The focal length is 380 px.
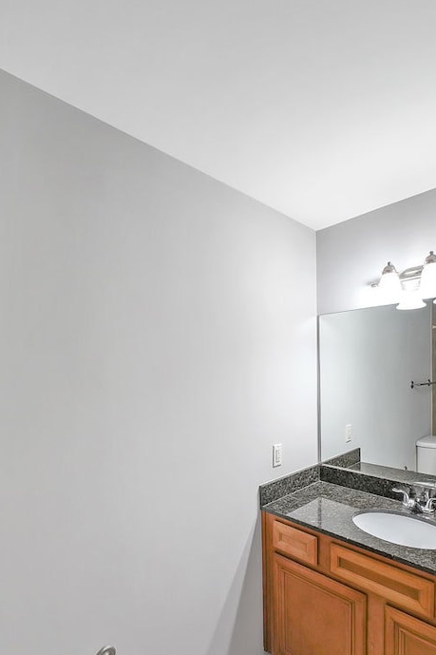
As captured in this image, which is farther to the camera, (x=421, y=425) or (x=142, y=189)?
(x=421, y=425)

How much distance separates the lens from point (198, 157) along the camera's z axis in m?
1.63

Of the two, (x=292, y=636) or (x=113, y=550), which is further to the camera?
(x=292, y=636)

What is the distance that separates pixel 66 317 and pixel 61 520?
0.65 metres

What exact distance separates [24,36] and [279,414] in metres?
1.75

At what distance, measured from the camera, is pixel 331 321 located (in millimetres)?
2265

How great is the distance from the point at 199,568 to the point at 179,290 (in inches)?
46.1

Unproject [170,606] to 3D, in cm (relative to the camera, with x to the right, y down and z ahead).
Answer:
(-19, 111, 143)

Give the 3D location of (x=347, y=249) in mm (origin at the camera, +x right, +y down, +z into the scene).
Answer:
(736, -433, 2209)

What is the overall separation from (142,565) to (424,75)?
188 cm

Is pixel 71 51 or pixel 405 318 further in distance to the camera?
pixel 405 318

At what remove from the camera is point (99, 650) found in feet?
3.99

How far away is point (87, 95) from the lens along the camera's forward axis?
51.0 inches

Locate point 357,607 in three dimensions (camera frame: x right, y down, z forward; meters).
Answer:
(0.57, 1.15, 1.47)

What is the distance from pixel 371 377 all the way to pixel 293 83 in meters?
1.51

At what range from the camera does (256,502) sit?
185 centimetres

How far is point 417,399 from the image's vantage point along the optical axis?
192cm

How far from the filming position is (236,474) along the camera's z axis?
1.76m

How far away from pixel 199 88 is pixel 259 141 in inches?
13.5

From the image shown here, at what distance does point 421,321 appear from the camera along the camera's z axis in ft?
6.25

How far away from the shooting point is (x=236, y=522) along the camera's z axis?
173 cm

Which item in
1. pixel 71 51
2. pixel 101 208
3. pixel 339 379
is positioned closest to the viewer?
pixel 71 51

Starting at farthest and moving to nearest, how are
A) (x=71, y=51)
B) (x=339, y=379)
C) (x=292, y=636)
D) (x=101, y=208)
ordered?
1. (x=339, y=379)
2. (x=292, y=636)
3. (x=101, y=208)
4. (x=71, y=51)
